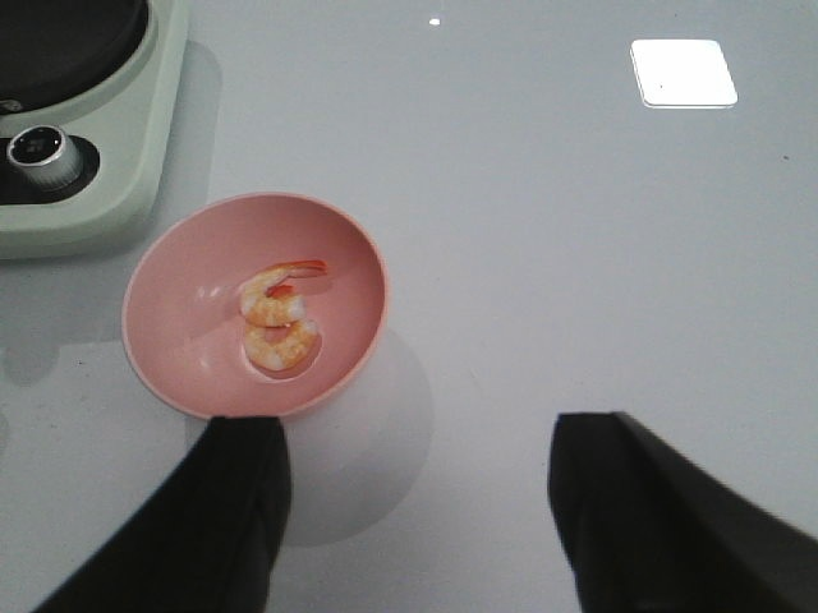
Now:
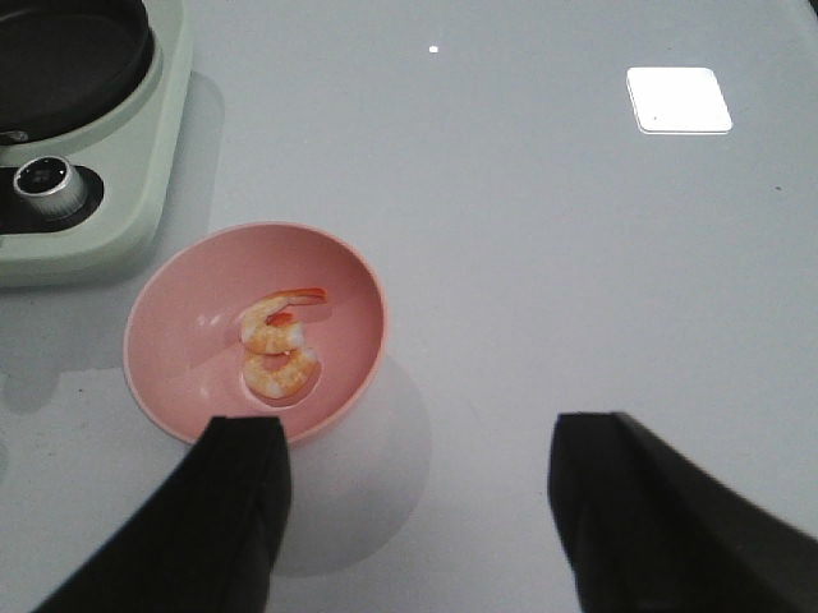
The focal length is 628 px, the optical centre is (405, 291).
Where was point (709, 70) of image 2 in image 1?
[715, 43]
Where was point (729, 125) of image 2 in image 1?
[734, 98]
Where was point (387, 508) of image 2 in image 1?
[390, 480]
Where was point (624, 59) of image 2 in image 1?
[629, 28]
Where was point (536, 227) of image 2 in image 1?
[539, 198]
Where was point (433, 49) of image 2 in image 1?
[435, 21]
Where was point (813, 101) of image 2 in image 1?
out of view
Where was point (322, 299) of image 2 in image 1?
[323, 271]
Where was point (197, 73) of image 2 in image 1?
[193, 41]
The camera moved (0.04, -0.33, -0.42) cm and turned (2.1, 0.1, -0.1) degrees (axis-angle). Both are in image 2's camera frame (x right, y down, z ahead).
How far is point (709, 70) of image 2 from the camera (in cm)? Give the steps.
Same point in image 1: (715, 43)
Lens distortion: small
Without the rotation = (715, 43) rotated by (-2.1, -0.1, 0.1) degrees = (710, 70)
Parallax in x = 710 − 709 = 1 px, too small to triangulate
Depth by eye ≈ 51.8 cm
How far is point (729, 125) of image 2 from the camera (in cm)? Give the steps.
Same point in image 1: (734, 98)
Lens distortion: small
Without the rotation = (734, 98) rotated by (-2.1, -0.1, 0.1) degrees = (729, 124)
Parallax in y = 124 − 125 = -1 px, too small to triangulate
Depth by eye ≈ 48.4 cm
